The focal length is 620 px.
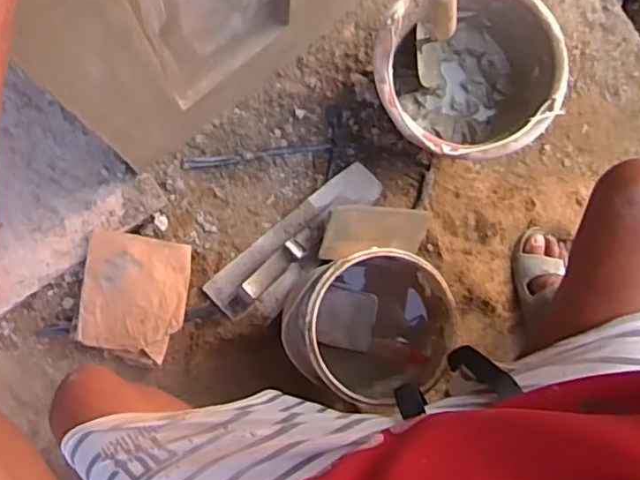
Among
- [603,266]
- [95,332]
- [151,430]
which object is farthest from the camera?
[95,332]

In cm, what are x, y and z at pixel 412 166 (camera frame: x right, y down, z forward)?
(13.7, -11.0, 93.1)

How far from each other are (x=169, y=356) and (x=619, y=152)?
0.77 meters

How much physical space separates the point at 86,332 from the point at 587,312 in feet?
2.02

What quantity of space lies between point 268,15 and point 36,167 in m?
0.39

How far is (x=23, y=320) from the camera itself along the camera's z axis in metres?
0.86

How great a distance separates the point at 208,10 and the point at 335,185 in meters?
0.35

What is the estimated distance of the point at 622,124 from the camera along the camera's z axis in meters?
1.01

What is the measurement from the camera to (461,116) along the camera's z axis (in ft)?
2.97

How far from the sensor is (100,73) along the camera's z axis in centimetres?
51.2

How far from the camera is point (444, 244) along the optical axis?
91.2cm

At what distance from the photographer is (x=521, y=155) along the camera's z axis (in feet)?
3.17

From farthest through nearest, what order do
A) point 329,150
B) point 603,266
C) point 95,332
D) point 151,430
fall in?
point 329,150, point 95,332, point 151,430, point 603,266

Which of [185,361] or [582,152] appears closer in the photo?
[185,361]

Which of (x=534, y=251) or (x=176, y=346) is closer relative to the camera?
(x=176, y=346)

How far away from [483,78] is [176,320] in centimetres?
55.4

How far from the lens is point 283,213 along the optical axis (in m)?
0.89

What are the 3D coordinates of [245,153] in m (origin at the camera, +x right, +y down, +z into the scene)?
(-0.108, -0.125, 0.892)

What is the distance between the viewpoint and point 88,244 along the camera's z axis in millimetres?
837

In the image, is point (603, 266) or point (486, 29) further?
point (486, 29)

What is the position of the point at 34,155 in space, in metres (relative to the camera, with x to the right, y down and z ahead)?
(-0.396, -0.117, 0.838)

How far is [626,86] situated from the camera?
1012 mm

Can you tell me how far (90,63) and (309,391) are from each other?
0.52 m
